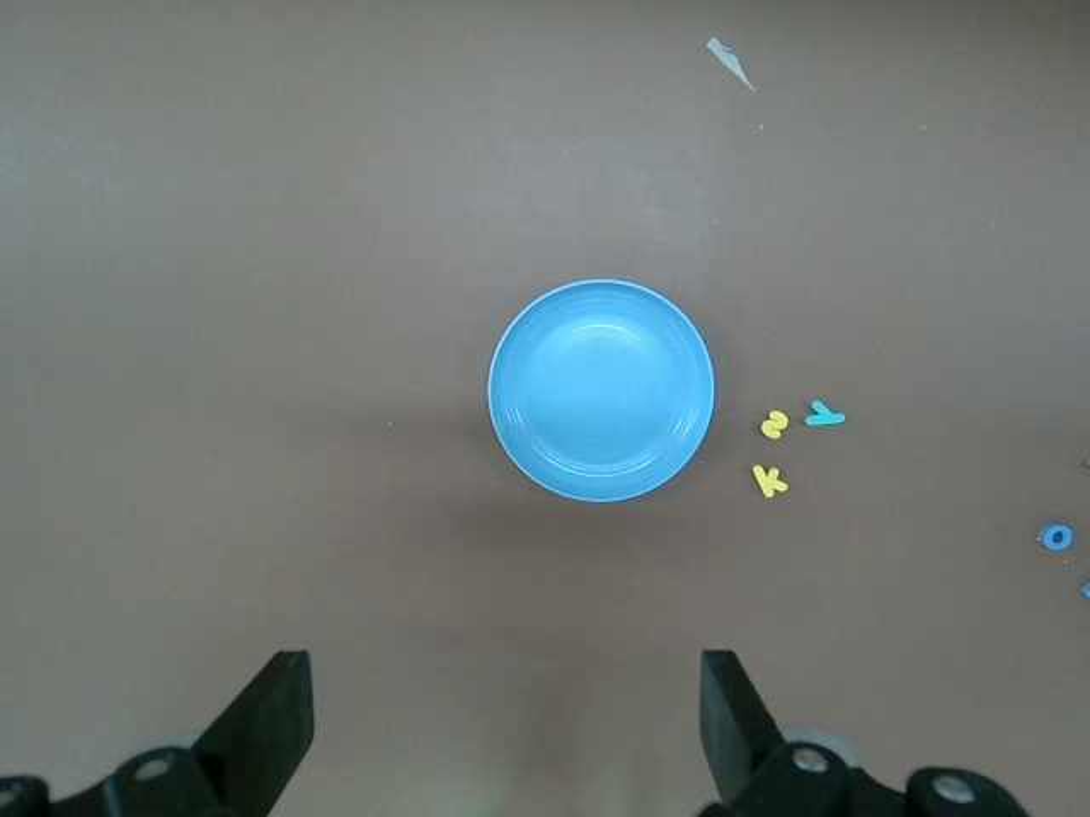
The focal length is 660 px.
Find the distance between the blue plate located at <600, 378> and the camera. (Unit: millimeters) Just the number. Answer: 595
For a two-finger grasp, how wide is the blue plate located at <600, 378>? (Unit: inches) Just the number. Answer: 8
